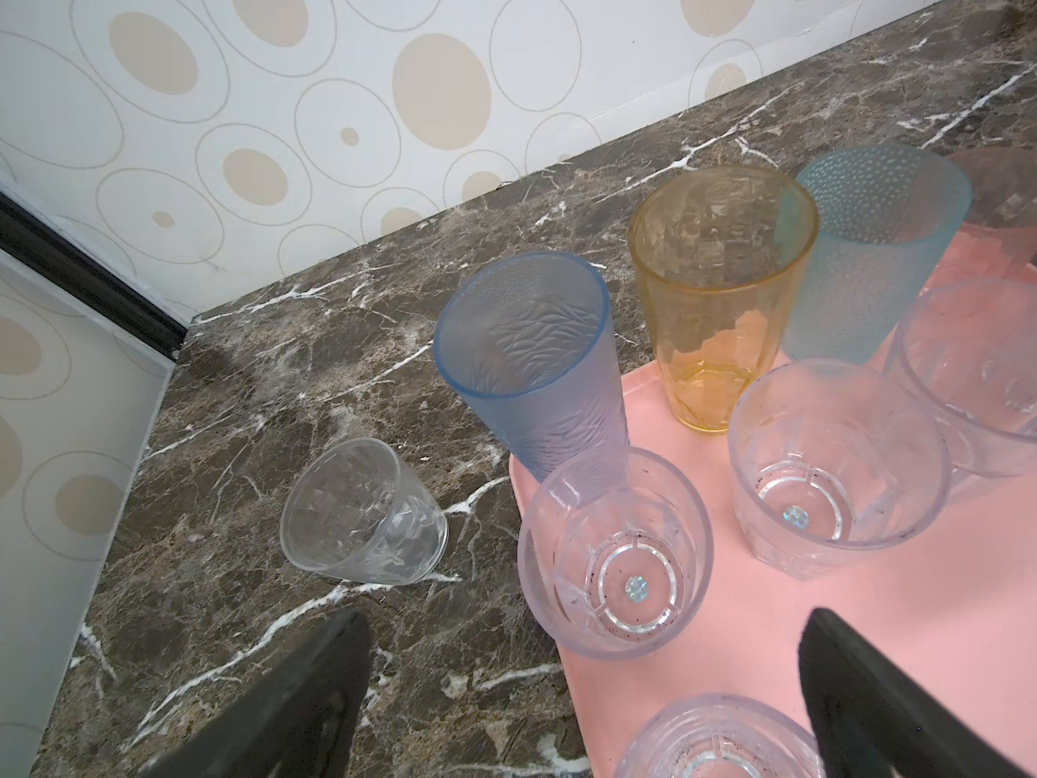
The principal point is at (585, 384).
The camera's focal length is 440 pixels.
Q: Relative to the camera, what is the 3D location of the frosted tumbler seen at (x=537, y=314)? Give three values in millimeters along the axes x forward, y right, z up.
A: (231, -24, 37)
